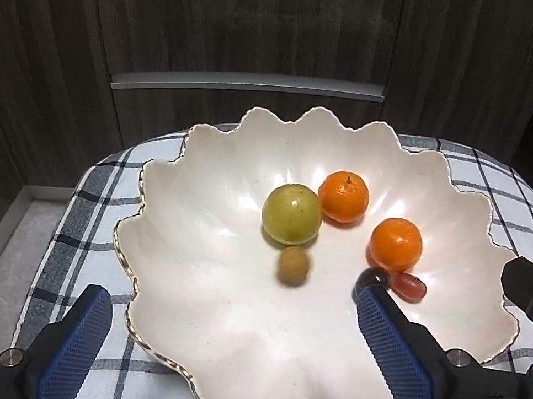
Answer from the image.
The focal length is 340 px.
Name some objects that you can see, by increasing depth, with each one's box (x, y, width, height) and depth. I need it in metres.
small brown fruit: [276, 246, 34, 41], 0.240 m
green round fruit: [262, 184, 60, 61], 0.250 m

